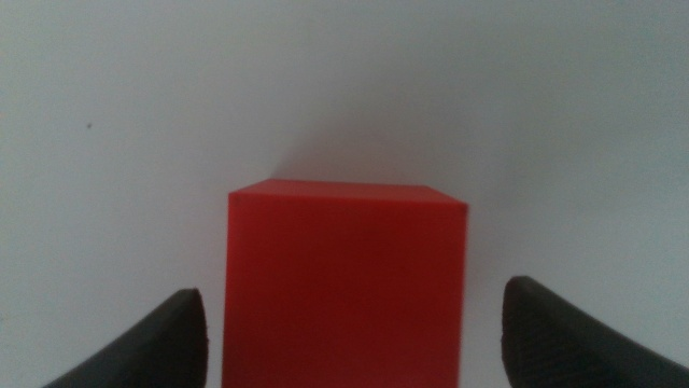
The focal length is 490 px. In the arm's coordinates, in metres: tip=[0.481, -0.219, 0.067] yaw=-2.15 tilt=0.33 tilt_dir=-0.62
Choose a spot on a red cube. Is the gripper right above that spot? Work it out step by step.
Red cube: at (345, 286)
Where the gripper would land: (365, 313)
Gap right in the image ≈ -0.005 m
Gap up in the image ≈ 0.010 m
Image right, in the arm's axes = (cos(yaw), sin(yaw)) = (cos(-2.15), sin(-2.15)) = (-0.547, -0.837)
Image up, in the arm's axes = (-sin(yaw), cos(yaw)) = (0.837, -0.547)
Move = gap right × image right + gap up × image up = -0.005 × (-0.547, -0.837) + 0.010 × (0.837, -0.547) = (0.011, -0.001) m
Target = tip + move = (0.481, -0.219) + (0.011, -0.001) = (0.492, -0.220) m
Distance to move = √(0.011² + (-0.001)²) = 0.011 m
Lined up (within 0.02 m)? 0.011 < 0.02, so yes
